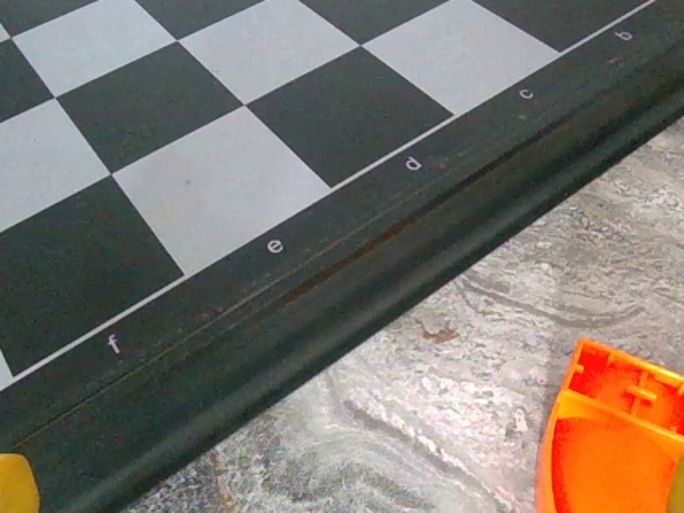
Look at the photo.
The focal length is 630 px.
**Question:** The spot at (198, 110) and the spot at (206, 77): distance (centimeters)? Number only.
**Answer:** 1.4

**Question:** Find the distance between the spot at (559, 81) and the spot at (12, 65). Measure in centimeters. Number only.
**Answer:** 16.0

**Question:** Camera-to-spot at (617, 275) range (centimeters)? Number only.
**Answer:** 17.8

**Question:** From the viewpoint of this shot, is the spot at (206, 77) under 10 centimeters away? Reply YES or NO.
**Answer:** NO

